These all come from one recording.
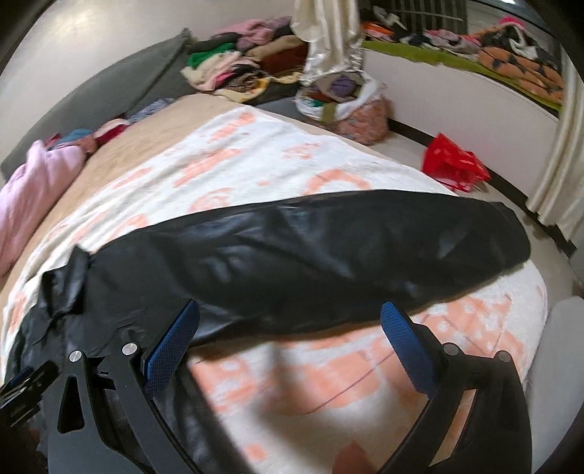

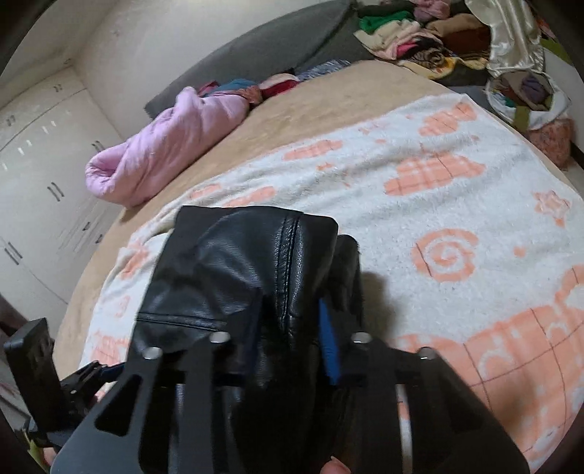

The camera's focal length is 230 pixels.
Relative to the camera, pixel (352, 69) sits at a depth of 38.7 inches.
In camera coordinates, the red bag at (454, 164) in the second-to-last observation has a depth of 33.3 inches.
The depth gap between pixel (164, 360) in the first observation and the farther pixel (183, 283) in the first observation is 4.0 inches.
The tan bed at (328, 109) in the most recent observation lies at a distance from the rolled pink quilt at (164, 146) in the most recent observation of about 27.0 inches.
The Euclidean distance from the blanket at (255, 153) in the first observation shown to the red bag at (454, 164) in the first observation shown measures 40.4 inches.
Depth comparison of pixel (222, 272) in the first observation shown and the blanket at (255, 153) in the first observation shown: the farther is the blanket at (255, 153) in the first observation shown.
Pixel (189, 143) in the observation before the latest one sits 19.2 inches from the camera.
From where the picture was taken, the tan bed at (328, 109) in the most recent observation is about 23.1 inches away.
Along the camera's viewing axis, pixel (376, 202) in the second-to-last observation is 7.8 inches out.
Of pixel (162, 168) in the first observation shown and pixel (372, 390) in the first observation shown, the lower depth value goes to pixel (372, 390) in the first observation shown.
